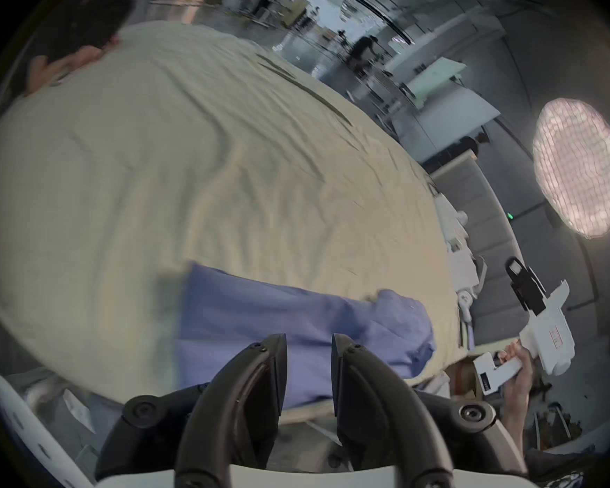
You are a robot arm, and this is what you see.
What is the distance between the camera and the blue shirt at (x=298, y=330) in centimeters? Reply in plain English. Seen from the camera, the blue shirt at (x=298, y=330) lies at a depth of 20.7cm.
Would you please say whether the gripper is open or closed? It is open
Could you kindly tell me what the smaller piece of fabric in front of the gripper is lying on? On a large beige sheet
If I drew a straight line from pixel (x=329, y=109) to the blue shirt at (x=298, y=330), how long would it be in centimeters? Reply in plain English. The 3D distance between pixel (x=329, y=109) and the blue shirt at (x=298, y=330) comes to 70.8cm.
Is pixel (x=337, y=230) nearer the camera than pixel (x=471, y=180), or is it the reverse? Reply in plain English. Between pixel (x=337, y=230) and pixel (x=471, y=180), the one more in the foreground is pixel (x=337, y=230).
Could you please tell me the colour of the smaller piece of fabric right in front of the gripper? Bluish purple
